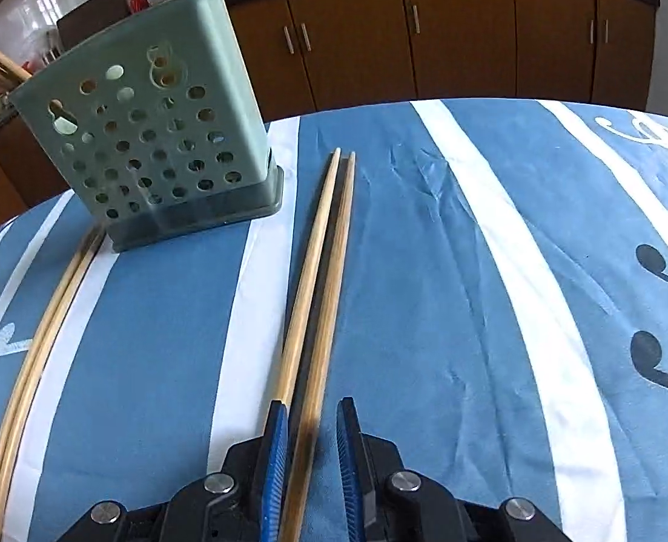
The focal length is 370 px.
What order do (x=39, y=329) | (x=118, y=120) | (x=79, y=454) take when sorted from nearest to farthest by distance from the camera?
(x=79, y=454) → (x=118, y=120) → (x=39, y=329)

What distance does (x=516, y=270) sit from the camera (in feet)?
0.550

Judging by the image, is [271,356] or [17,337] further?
[17,337]

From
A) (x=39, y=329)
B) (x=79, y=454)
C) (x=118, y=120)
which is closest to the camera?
(x=79, y=454)

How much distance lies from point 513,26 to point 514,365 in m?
1.437

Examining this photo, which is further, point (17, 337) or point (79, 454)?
point (17, 337)

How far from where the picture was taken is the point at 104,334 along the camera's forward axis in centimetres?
18.5

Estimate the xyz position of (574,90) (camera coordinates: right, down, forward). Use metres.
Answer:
(0.997, -0.783, 1.185)

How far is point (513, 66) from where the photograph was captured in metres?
1.156

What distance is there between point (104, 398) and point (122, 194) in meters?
0.127

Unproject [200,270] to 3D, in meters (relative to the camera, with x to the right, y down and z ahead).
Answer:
(-0.077, -0.001, 0.206)

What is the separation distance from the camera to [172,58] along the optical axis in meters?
0.150

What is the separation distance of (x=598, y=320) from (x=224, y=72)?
8.38 inches

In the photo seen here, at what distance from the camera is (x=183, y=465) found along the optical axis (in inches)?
4.98

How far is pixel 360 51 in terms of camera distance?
1.156m

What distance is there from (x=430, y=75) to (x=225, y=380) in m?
1.380

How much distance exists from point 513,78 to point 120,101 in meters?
1.473

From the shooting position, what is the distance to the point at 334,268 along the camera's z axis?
18.2 centimetres

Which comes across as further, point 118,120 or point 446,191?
point 446,191

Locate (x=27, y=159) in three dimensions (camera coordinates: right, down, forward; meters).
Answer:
(-1.412, -0.587, 1.263)

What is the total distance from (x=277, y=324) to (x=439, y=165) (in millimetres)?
153

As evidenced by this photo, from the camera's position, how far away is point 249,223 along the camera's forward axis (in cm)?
22.8

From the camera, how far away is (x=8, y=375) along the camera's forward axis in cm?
17.8
